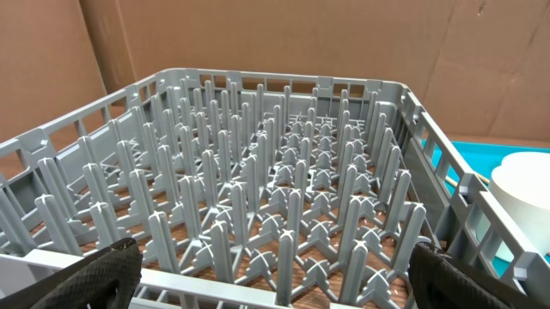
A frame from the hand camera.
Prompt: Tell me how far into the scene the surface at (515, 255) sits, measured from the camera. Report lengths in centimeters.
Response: The depth is 18.8 cm.

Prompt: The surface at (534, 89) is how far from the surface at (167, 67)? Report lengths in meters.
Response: It's about 0.755 m.

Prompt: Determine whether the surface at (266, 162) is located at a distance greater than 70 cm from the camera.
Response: no

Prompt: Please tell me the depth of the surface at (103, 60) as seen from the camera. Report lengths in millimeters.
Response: Depth: 686 mm.

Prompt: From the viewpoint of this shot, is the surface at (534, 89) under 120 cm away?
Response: yes

